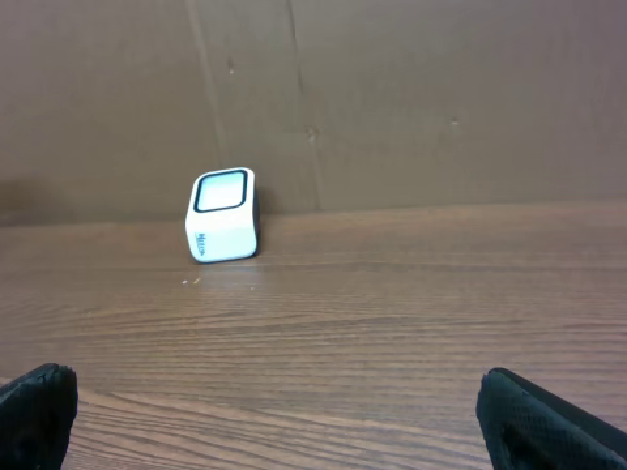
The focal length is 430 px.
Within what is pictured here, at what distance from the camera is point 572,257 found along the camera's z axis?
45.2cm

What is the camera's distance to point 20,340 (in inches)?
17.61

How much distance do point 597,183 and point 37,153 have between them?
2.922ft

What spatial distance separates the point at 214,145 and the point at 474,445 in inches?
20.75

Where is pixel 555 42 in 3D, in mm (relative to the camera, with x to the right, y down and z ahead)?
(270, -216, 493)

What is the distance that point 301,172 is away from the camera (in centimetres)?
63.7

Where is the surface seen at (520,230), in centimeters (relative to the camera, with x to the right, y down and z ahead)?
(24.1, -0.6, 51.6)

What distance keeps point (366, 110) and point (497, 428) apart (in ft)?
1.723

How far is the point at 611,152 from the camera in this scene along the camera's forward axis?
53.1 centimetres

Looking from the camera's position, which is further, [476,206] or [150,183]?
[150,183]

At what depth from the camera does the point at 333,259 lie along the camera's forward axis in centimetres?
51.6

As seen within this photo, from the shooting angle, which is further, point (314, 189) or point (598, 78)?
point (314, 189)

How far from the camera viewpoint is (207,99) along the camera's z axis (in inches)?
24.28

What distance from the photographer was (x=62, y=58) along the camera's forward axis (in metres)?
0.642

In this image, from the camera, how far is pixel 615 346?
34.0 cm

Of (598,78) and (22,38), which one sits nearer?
(598,78)

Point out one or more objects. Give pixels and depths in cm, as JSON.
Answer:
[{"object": "scanner", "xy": [222, 214], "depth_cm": 53.6}]

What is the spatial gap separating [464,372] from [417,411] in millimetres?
54
